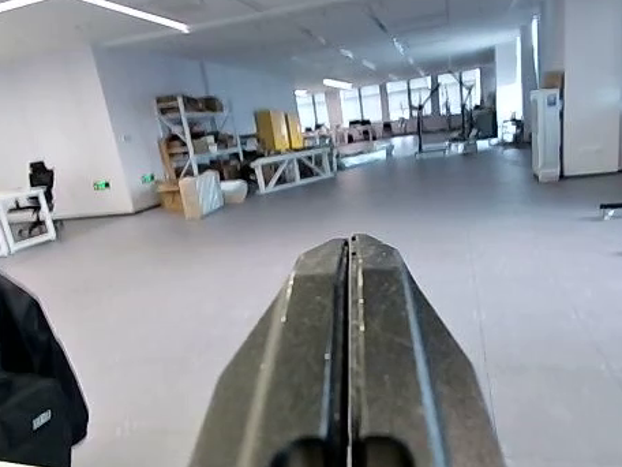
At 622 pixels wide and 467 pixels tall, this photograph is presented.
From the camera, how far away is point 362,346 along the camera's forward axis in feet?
0.20

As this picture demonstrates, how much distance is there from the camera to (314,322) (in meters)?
0.06

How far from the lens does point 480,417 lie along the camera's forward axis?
61 mm

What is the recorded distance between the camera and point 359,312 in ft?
0.21
